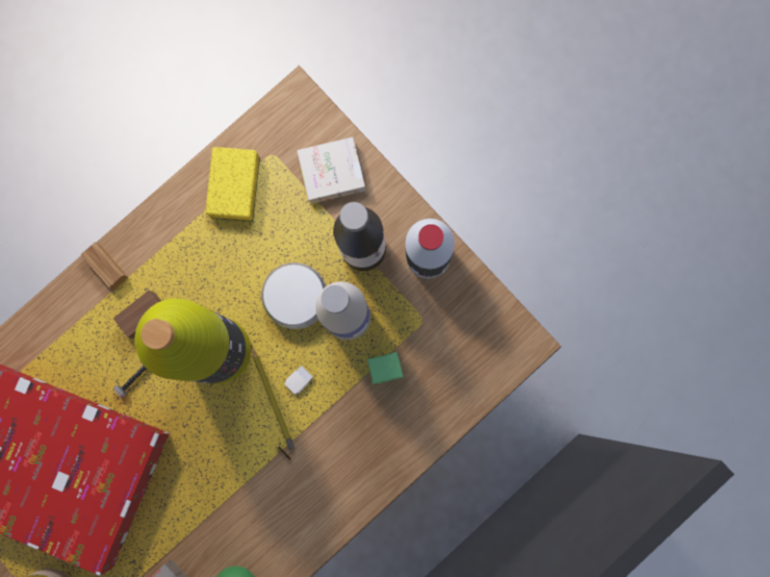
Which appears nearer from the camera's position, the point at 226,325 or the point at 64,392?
the point at 226,325

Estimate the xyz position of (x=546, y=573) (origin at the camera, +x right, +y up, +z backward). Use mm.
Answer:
(201, -356, -1186)

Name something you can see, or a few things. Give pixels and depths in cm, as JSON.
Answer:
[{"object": "pencil", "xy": [272, 399], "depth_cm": 124.0}]

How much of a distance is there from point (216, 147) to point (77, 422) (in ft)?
1.300

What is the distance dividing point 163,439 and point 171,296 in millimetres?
188

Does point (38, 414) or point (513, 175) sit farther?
point (513, 175)

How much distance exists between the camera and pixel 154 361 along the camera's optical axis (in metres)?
0.995

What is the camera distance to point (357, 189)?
49.60 inches

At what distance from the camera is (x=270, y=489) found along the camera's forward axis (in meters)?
1.235

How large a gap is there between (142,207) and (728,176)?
1223mm

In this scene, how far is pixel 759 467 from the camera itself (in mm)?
1868

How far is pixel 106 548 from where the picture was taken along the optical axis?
1.176 meters

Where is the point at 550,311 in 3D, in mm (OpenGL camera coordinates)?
(333, -46, -1915)

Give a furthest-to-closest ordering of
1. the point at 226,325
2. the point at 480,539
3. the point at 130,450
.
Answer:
the point at 480,539
the point at 130,450
the point at 226,325

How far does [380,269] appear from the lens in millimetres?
1266

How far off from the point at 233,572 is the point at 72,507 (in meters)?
0.216

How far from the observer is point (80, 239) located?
1.956 metres

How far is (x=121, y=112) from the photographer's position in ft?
6.514
